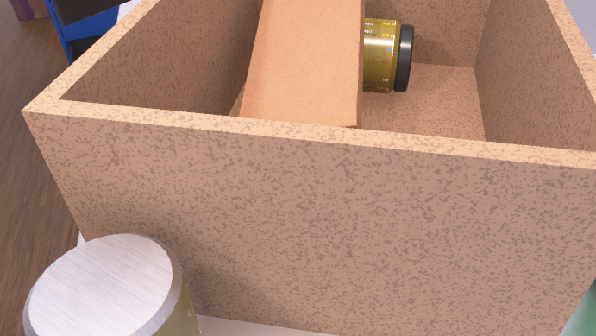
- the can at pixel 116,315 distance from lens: 226 mm
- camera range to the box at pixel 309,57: 454 mm
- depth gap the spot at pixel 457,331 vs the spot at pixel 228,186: 48 mm
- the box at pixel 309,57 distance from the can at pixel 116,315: 301 mm
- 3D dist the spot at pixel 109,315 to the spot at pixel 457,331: 207 mm
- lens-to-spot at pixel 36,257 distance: 1287 mm
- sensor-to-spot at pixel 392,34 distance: 500 mm
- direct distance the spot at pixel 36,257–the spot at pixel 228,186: 1237 mm
